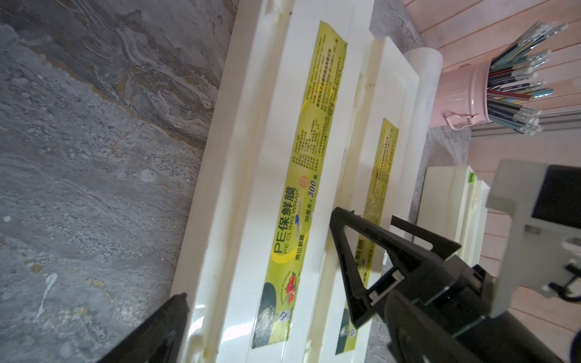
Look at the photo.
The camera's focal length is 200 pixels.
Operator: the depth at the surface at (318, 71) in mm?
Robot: 144
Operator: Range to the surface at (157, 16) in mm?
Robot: 160
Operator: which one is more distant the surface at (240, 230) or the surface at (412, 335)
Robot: surface at (240, 230)
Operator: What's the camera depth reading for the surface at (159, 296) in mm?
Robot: 176
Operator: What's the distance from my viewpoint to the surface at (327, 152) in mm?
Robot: 155
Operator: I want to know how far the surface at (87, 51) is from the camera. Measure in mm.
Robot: 139
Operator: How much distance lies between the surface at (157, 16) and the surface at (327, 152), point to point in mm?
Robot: 167
